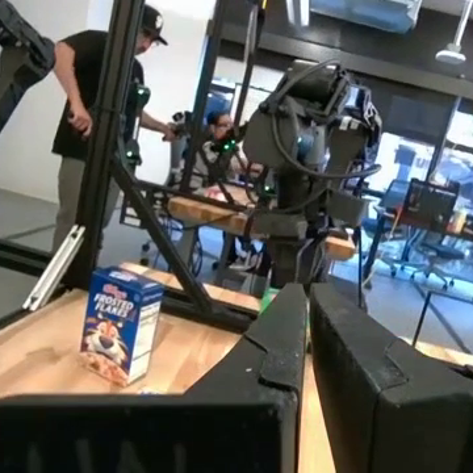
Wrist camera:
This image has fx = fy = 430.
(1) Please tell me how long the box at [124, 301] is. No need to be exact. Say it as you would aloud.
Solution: thirteen centimetres
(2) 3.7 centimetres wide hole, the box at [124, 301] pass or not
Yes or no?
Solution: no
